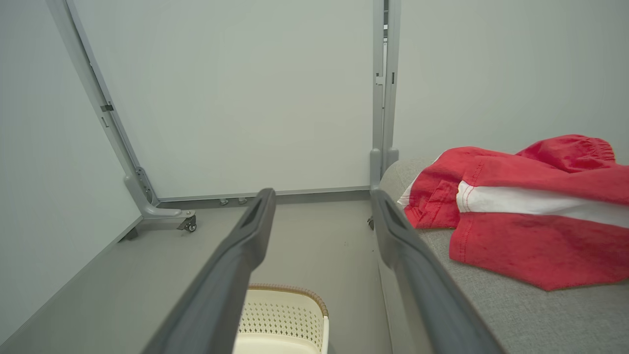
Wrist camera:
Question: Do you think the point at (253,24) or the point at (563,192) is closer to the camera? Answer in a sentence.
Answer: Of the two, the point at (253,24) and the point at (563,192), the one nearest the camera is the point at (563,192).

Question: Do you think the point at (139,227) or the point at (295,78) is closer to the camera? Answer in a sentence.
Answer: Of the two, the point at (139,227) and the point at (295,78), the one nearest the camera is the point at (295,78).

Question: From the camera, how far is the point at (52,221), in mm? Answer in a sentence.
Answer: The point at (52,221) has a depth from the camera of 641 mm.

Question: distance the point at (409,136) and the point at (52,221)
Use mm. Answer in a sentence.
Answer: Taking depth into account, the point at (409,136) and the point at (52,221) are 1141 mm apart.

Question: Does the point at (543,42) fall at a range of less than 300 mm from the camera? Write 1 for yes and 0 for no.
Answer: 0

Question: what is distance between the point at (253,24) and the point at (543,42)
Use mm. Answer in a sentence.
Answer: distance from the point at (253,24) to the point at (543,42) is roughly 912 mm

